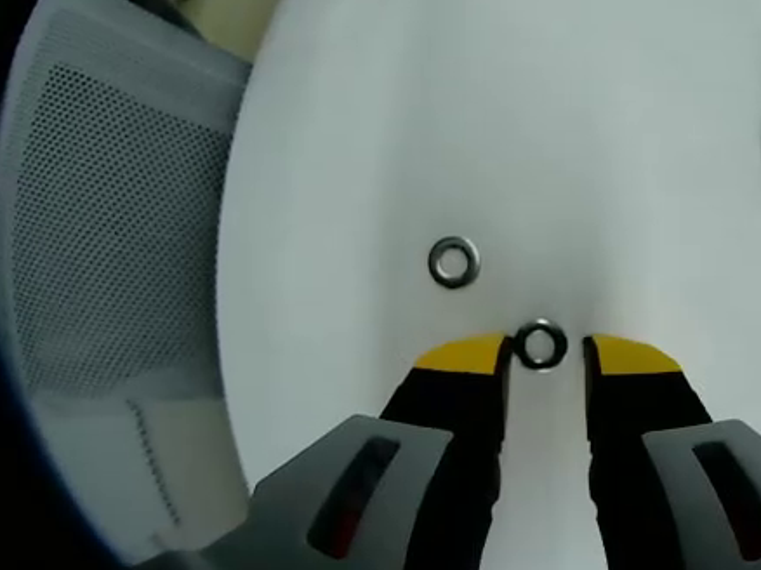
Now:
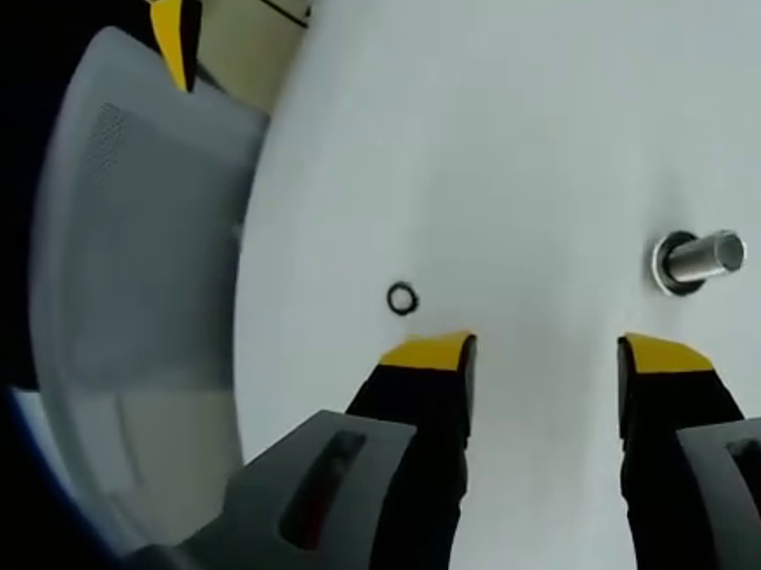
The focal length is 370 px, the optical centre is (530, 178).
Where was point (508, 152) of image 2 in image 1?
[576, 48]
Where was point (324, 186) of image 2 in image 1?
[324, 125]
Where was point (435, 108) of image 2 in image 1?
[469, 10]
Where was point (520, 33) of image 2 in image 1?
out of view
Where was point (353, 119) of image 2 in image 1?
[360, 38]
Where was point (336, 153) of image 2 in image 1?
[339, 82]
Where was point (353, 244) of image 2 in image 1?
[370, 194]
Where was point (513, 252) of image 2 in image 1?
[608, 174]
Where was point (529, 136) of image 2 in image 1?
[598, 30]
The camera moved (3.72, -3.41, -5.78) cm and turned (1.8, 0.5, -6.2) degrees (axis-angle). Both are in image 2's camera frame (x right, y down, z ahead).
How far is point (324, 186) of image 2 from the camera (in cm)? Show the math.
Same point in image 1: (324, 125)
Lens distortion: too large to triangulate
Depth by eye ≈ 20.4 cm
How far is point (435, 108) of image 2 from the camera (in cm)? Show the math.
Same point in image 1: (469, 10)
Lens distortion: too large to triangulate
Depth by eye ≈ 22.1 cm
